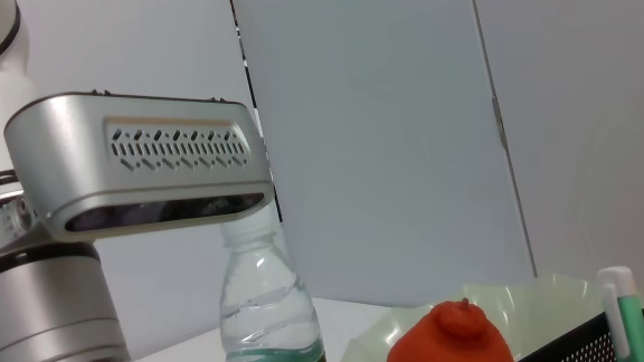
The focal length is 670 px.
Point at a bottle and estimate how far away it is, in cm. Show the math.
Position in the image: (271, 333)
Opposite edges: (220, 312), (309, 295)
Size in the image = sqrt((309 - 220)^2 + (312 - 295)^2) = 91 px
True size ≈ 5.5 cm
Distance from the camera = focal length * true size / size in the image = 670 * 5.5 / 91 = 40.5 cm
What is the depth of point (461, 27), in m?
0.641
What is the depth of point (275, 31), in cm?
88.4
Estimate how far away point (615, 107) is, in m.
0.536
